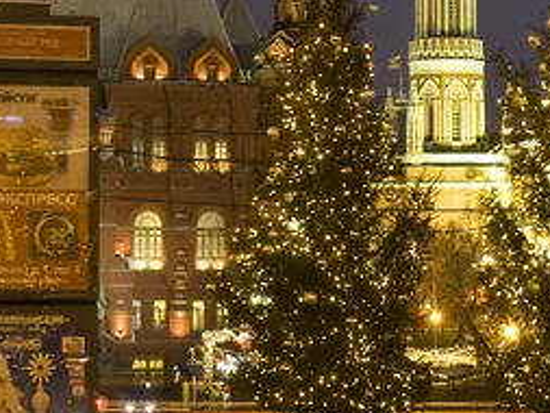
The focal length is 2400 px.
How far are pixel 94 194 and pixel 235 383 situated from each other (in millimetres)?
3979

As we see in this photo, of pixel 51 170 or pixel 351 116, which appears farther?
pixel 351 116

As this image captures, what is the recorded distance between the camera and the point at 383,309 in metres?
22.8

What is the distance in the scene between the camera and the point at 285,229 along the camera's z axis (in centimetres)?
2317

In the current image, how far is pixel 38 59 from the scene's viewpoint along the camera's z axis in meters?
20.0

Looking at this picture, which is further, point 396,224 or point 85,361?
point 396,224

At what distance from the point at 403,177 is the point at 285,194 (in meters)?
1.26

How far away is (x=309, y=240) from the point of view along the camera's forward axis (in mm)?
22865

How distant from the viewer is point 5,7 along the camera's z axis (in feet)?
66.5

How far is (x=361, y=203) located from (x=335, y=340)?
1.43 metres

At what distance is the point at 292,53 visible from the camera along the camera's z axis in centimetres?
2464

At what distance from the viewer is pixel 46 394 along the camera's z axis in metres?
19.4

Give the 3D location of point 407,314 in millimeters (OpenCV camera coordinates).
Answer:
(1267, 1027, 23016)

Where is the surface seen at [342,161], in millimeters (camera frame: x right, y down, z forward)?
(648, -429, 23126)

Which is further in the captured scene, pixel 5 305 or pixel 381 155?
pixel 381 155

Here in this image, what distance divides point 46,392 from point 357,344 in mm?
4260

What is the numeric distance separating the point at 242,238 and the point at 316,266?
1386 mm

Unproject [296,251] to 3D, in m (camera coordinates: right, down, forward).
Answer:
(0.21, 0.42, 22.80)

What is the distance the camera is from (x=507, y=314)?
58.3 feet

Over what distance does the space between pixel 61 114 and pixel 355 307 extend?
4.19 metres

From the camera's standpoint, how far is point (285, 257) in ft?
74.5
